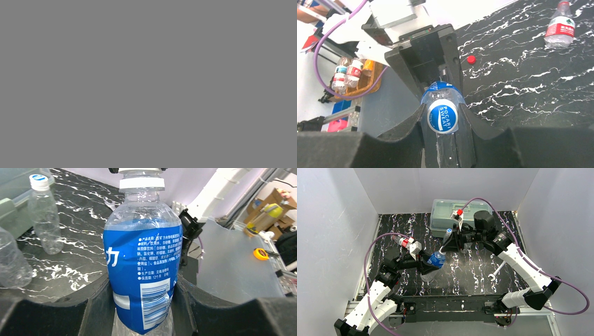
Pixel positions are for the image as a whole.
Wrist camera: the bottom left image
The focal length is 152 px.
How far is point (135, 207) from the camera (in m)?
0.094
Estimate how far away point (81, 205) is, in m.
0.595
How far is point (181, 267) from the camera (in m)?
0.537
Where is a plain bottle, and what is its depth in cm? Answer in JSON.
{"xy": [44, 210], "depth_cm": 33.4}
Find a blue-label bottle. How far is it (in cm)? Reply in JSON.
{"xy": [143, 269], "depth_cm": 9.0}
